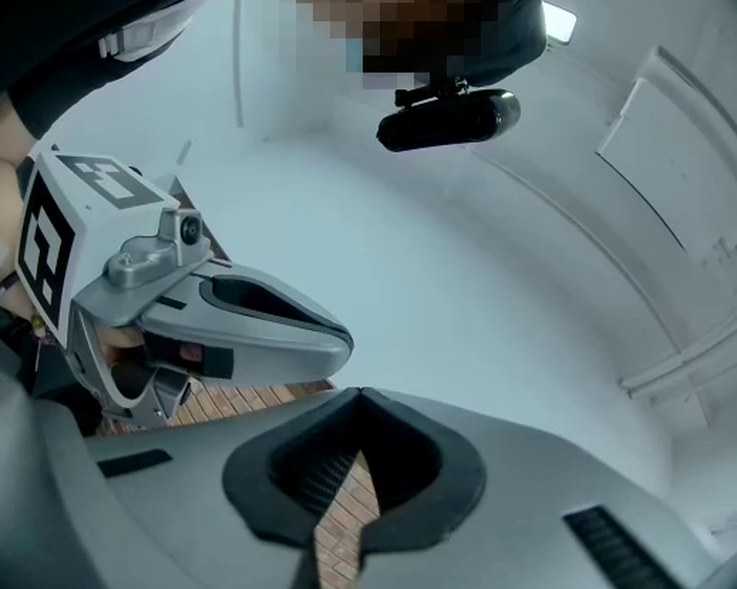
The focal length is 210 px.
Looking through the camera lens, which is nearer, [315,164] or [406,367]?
[406,367]

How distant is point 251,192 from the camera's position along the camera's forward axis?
129.6 centimetres

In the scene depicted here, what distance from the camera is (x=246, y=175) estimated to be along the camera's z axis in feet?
4.571

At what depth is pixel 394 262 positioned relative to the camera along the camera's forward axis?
120.8 cm

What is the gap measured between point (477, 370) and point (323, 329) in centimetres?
106.6

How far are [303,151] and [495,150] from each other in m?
1.664

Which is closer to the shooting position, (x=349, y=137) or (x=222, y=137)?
(x=222, y=137)

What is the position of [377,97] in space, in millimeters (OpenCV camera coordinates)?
(101, -1823, 1550)

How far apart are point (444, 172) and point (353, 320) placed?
4.899 ft

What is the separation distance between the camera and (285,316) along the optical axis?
12.7 cm

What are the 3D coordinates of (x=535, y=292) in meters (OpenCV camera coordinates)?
(1.218, -0.002, 1.354)

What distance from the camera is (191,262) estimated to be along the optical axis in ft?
0.348

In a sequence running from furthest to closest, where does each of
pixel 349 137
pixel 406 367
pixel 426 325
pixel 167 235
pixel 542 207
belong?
pixel 349 137 → pixel 542 207 → pixel 426 325 → pixel 406 367 → pixel 167 235

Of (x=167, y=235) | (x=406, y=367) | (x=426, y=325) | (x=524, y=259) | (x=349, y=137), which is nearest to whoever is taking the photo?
(x=167, y=235)

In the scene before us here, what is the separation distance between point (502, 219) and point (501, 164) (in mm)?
435

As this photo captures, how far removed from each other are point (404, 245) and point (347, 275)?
44.0cm

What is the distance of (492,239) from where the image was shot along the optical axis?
1554mm

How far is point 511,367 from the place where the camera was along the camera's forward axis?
100.2cm

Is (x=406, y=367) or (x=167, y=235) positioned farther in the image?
(x=406, y=367)

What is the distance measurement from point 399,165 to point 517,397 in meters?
2.022

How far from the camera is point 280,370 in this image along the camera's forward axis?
95 mm

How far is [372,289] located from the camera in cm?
107.8

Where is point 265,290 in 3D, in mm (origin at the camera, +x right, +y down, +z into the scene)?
(-64, -2, 126)
